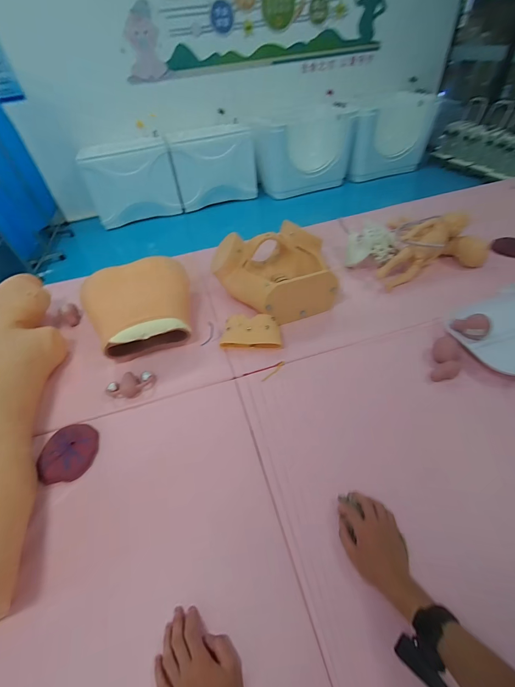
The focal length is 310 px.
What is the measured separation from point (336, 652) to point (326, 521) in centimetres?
17.4

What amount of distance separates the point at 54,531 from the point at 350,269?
1178mm

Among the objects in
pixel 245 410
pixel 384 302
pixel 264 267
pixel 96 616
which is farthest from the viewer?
pixel 264 267

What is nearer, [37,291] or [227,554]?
[227,554]

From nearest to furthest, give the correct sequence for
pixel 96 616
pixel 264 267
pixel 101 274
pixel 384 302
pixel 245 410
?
pixel 96 616, pixel 245 410, pixel 101 274, pixel 384 302, pixel 264 267

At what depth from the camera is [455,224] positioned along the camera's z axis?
1165 millimetres

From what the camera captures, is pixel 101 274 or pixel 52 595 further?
pixel 101 274

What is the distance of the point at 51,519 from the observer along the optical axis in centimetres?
66.0

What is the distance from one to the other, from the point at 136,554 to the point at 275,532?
298 millimetres

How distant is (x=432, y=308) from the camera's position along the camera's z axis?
1049 millimetres

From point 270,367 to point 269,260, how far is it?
531mm

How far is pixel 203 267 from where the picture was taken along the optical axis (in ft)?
4.105

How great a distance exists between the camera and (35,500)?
0.669 m

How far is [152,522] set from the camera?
2.295 ft

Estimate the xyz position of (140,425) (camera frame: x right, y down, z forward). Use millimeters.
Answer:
(-314, 216, 829)

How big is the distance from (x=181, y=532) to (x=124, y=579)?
0.426ft

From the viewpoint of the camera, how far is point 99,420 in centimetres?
82.0

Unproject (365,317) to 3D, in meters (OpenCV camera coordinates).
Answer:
(0.418, -0.104, 1.188)

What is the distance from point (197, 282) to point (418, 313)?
2.682ft

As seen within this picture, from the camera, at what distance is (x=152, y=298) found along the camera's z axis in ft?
3.149

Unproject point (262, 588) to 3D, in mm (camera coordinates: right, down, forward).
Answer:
(10, 446, 581)

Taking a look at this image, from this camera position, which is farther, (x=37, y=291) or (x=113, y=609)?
(x=37, y=291)

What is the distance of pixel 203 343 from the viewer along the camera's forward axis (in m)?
0.970
